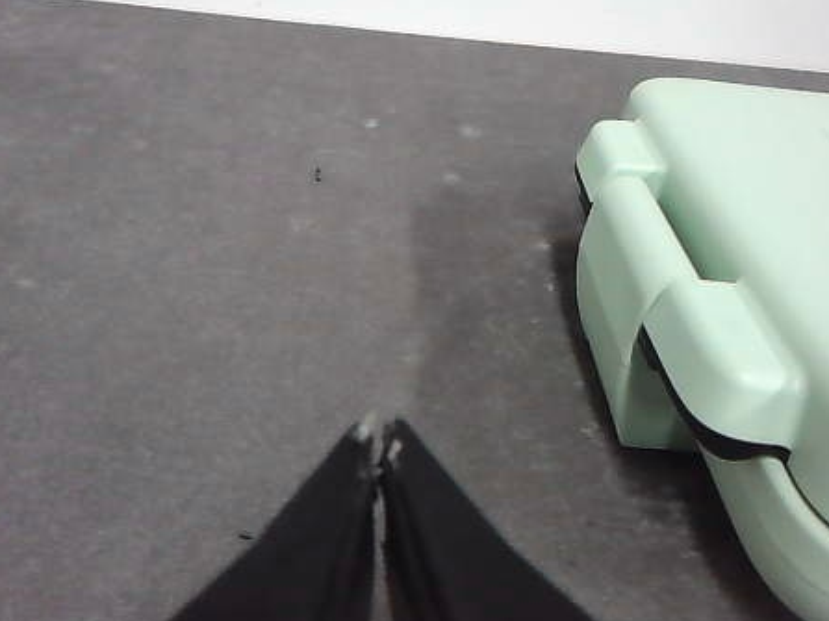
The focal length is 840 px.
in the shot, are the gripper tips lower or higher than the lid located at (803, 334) Lower
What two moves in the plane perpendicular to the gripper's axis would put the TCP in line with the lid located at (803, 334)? Right 114mm and down 31mm
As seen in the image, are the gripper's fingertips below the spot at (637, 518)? No
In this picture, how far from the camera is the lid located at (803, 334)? ~228mm
